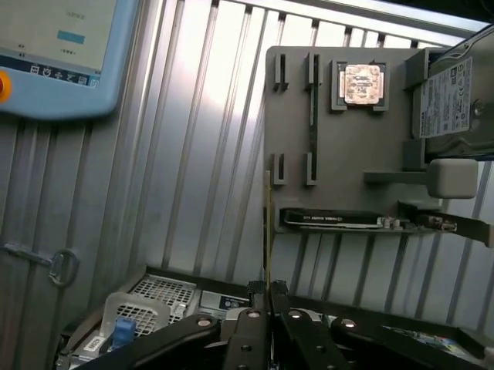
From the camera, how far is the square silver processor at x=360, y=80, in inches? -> 13.2 inches
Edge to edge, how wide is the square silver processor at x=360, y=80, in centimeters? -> 4.8 centimeters
